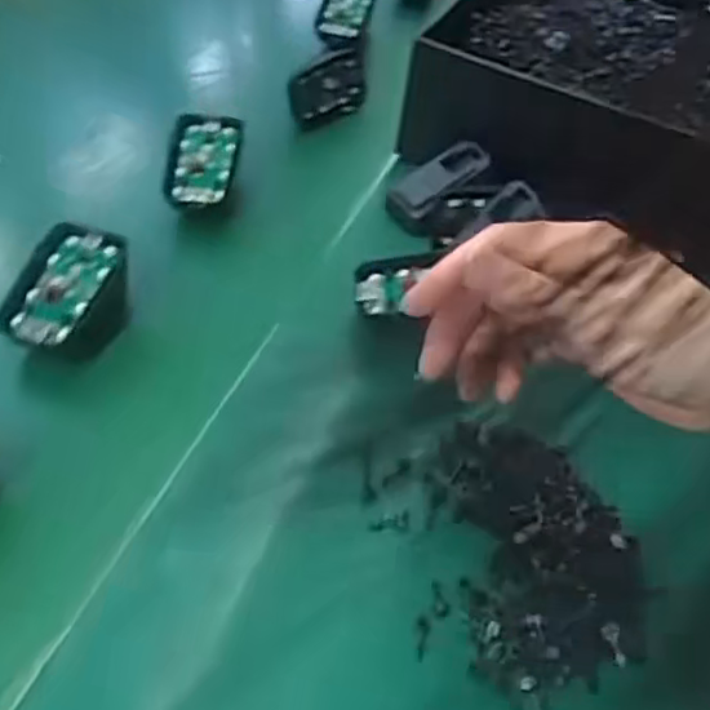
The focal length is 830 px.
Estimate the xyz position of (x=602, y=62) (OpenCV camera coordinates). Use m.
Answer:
(0.163, -0.192, 0.531)

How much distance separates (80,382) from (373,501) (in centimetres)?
17.5

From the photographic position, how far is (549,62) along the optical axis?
52.9cm

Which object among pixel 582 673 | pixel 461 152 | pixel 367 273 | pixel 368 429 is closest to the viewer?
pixel 582 673

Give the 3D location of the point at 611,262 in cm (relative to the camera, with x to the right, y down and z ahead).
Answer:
(9.7, -3.5, 30.7)

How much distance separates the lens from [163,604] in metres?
0.34

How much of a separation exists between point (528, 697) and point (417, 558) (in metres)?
0.07

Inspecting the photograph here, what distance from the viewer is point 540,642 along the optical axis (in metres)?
0.33

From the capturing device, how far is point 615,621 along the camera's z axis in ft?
1.10

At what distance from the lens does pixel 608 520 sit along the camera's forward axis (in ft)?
1.21

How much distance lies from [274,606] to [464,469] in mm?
105

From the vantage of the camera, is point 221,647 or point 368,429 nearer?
point 221,647

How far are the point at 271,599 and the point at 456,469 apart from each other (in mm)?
101

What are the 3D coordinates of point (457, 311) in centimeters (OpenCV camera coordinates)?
(4.0, -1.7, 31.9)

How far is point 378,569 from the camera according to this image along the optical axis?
1.132ft

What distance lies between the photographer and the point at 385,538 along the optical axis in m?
0.36

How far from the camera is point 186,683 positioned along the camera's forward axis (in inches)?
12.75

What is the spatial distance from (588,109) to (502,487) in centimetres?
24.3

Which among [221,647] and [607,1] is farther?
[607,1]

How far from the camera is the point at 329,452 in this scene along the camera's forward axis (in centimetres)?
39.9

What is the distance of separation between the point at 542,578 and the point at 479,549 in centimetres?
2.9

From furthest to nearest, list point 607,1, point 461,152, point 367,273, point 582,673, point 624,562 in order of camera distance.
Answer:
1. point 607,1
2. point 461,152
3. point 367,273
4. point 624,562
5. point 582,673
